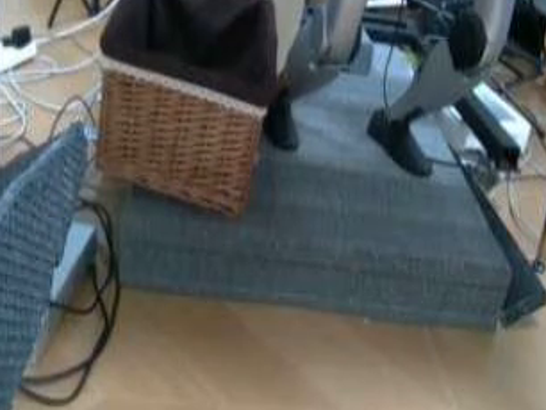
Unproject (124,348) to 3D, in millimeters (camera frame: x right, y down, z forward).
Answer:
(-258, 184, 1022)

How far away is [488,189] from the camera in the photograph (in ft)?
4.911

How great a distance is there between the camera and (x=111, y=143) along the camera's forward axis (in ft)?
3.501

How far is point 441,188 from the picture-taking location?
4.421 feet

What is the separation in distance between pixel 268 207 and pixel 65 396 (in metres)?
0.460

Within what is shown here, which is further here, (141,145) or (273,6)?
(273,6)

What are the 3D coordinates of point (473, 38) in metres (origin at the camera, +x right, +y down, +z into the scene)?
(0.411, -0.256, 1.162)

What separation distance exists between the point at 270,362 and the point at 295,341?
6.9 cm

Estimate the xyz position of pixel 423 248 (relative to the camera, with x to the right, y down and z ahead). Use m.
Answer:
(0.300, 0.063, 1.161)

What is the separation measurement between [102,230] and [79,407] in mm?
356

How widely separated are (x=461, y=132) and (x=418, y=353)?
2.294 feet

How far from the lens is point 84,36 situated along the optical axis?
1.935 metres

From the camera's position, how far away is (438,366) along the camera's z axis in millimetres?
1108

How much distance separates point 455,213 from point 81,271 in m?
0.789

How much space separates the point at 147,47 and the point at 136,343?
533mm

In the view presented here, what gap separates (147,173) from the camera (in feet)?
3.589

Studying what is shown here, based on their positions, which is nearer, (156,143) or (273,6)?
(156,143)

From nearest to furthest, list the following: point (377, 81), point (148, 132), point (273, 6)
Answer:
point (148, 132), point (273, 6), point (377, 81)

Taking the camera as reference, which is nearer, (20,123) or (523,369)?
(523,369)

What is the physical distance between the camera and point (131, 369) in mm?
995

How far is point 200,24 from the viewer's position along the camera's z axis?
136.4 cm

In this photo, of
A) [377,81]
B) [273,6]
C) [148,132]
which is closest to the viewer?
[148,132]

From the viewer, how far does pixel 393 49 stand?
201.4 centimetres
